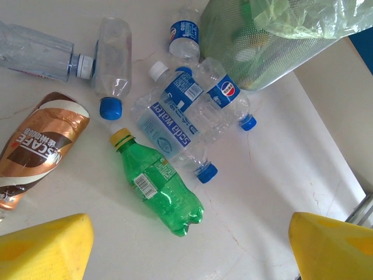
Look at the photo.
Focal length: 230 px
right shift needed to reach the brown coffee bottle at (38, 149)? No
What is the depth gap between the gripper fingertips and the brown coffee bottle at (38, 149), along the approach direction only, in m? Approximately 0.145 m
